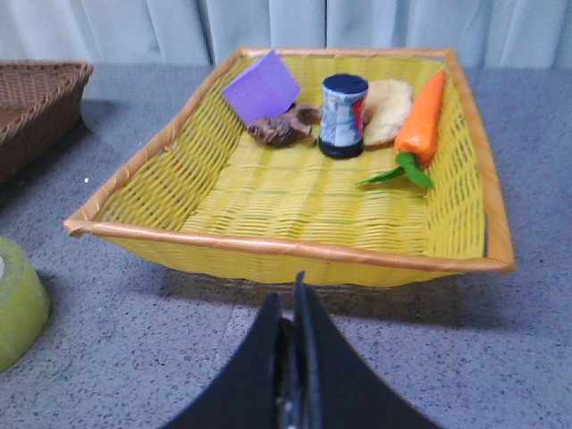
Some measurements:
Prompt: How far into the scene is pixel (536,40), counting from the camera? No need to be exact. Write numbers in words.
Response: Sixty-four centimetres.

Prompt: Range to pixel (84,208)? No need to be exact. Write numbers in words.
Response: Thirty-two centimetres.

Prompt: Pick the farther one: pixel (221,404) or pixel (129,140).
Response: Pixel (129,140).

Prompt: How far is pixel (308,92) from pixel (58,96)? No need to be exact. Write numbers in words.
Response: Thirty centimetres.

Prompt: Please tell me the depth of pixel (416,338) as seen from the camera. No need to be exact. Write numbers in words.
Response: Thirty-one centimetres.

